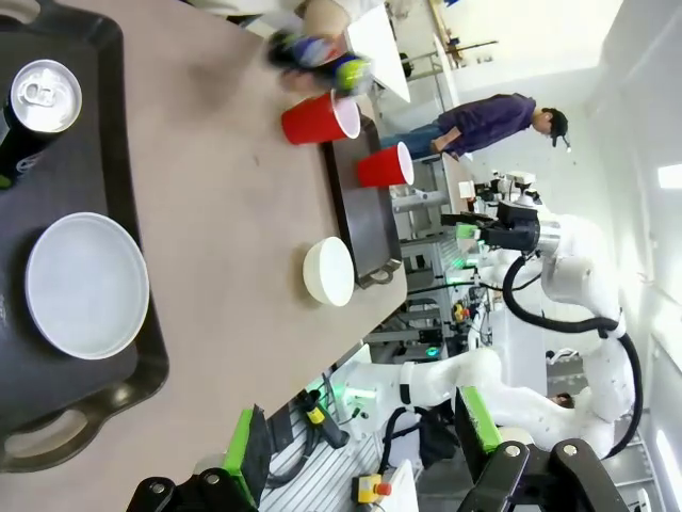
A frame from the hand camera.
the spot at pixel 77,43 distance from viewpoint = 28.4 cm
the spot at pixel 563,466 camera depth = 8.1 cm
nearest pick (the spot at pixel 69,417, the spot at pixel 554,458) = The spot at pixel 554,458
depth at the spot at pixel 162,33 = 40.8 cm
